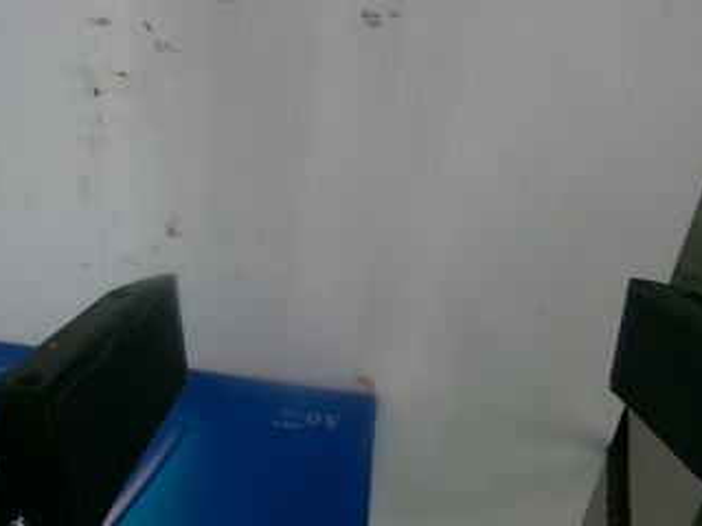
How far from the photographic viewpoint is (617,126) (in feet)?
0.708

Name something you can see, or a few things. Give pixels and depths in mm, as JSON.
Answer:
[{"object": "blue box", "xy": [246, 450], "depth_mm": 224}]

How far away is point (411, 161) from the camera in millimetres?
228

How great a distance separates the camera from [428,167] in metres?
0.229

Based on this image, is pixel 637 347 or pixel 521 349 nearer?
pixel 637 347

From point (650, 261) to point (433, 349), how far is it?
0.117m

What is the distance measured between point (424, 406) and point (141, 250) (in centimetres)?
18.1

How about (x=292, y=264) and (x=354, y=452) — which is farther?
(x=292, y=264)

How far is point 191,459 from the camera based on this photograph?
0.709 ft

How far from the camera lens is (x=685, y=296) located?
7.9 cm

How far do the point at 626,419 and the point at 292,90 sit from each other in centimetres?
25.6

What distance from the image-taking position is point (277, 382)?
27.5 centimetres

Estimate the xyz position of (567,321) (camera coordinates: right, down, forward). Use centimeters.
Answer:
(11.4, 3.1, 25.1)

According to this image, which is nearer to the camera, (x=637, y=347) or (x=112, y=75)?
(x=637, y=347)

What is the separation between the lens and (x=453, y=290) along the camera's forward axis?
0.249 m

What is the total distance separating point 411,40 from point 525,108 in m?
0.060

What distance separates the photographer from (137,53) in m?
0.222

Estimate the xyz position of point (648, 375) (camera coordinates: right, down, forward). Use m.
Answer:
(0.052, 0.020, 0.083)
